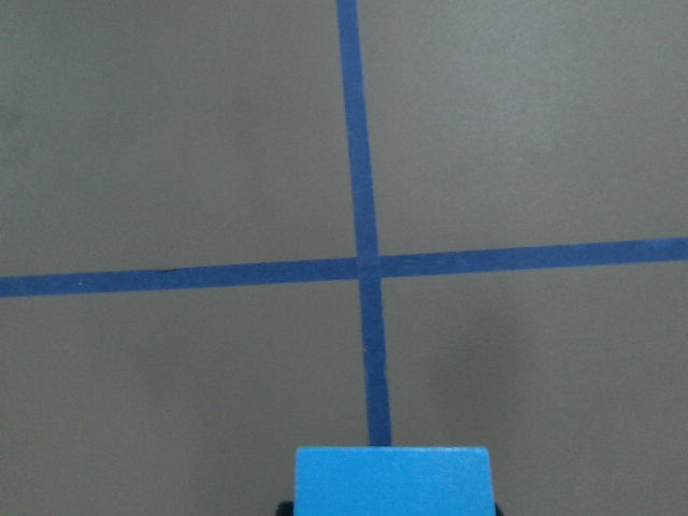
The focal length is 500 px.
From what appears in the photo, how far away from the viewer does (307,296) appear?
0.224 meters

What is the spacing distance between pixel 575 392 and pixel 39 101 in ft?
0.956

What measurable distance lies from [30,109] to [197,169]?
0.319 feet

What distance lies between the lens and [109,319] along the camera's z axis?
231 mm

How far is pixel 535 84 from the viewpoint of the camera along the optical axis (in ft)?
0.756

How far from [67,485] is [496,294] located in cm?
20.8

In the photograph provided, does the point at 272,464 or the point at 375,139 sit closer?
the point at 272,464

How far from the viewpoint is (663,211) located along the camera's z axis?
0.215 meters

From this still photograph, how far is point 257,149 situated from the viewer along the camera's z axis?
23.8 centimetres

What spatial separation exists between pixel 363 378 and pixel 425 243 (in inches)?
2.59

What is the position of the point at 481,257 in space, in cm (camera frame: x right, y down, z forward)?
(6.1, 0.1, 21.9)

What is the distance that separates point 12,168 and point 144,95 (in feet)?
0.250

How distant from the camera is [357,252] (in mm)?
225

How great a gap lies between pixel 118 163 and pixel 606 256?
9.09 inches

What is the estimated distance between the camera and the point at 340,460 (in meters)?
0.134

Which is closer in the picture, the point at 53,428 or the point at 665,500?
the point at 665,500

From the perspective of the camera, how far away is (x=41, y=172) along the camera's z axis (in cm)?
24.7

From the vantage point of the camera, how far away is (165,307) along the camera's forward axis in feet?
0.753

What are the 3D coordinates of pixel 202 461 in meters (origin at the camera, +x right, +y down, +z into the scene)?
(-0.062, 0.090, 0.216)

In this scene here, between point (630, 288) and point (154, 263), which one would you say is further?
point (154, 263)

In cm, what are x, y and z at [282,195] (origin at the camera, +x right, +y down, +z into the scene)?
(-2.9, -2.9, 23.3)
